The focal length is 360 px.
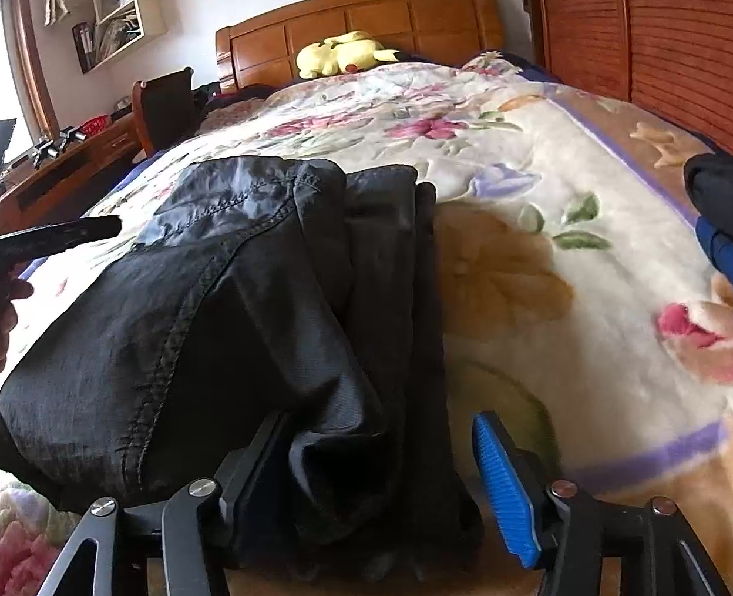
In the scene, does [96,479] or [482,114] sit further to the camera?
[482,114]

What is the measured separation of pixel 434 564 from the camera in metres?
0.119

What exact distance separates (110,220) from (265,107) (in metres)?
1.149

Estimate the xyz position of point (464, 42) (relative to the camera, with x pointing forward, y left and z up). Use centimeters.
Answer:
(135.0, -42.9, 119.8)

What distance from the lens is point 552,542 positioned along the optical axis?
55 millimetres

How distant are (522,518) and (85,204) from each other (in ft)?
5.490

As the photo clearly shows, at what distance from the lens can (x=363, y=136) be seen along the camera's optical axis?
63.9 cm

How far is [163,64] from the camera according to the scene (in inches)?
57.12

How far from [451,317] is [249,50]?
179.7 cm

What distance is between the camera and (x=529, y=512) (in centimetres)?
6.3

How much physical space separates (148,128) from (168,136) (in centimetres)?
10.3

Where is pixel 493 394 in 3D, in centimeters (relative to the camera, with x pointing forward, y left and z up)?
(19.6, -7.3, -5.4)

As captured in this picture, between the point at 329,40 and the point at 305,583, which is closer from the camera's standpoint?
the point at 305,583

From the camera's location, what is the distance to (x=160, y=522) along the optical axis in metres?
0.062

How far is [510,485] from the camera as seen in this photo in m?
0.075

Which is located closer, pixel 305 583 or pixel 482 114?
pixel 305 583

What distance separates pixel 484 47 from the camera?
135.8 cm
